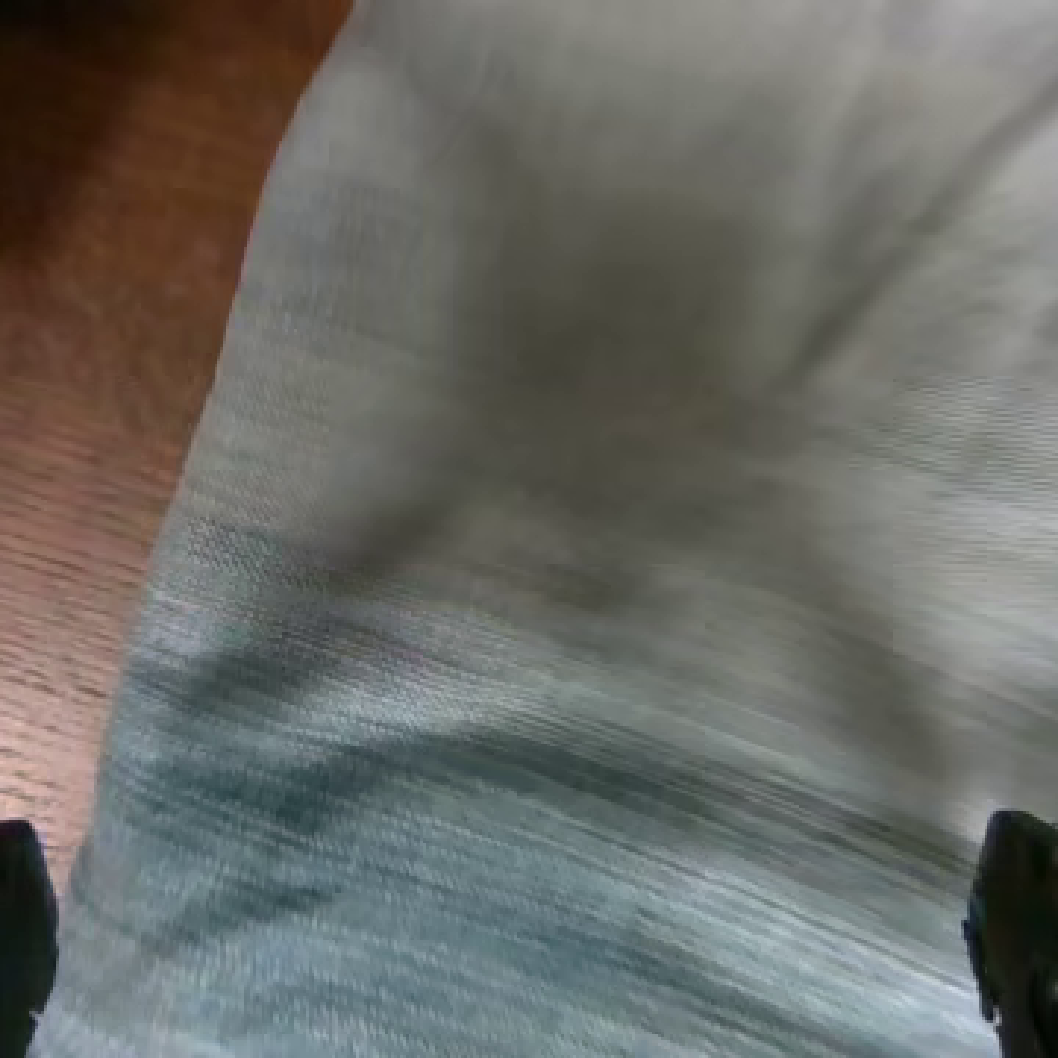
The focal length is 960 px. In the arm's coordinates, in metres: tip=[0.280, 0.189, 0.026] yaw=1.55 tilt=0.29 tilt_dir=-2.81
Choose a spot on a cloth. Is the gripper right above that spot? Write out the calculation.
Cloth: at (518, 985)
Spot straight below the gripper: (518, 836)
Offset right in the picture: about 0.000 m
Offset up in the picture: about -0.016 m
Picture right, in the arm's axes = (cos(yaw), sin(yaw)) = (cos(1.55), sin(1.55)) = (0.021, 1.000)
Picture up, in the arm's axes = (-sin(yaw), cos(yaw)) = (-1.000, 0.021)
Move = offset right * picture right + offset up * picture up = 0.000 * (0.021, 1.000) + (-0.016) * (-1.000, 0.021) = (0.016, 0.000) m
Goal = tip + move = (0.280, 0.189) + (0.016, 0.000) = (0.296, 0.189) m
Distance to move = sqrt(0.016^2 + 0.000^2) = 0.016 m
Lined up (within 0.02 m)? 0.016 < 0.02, so yes
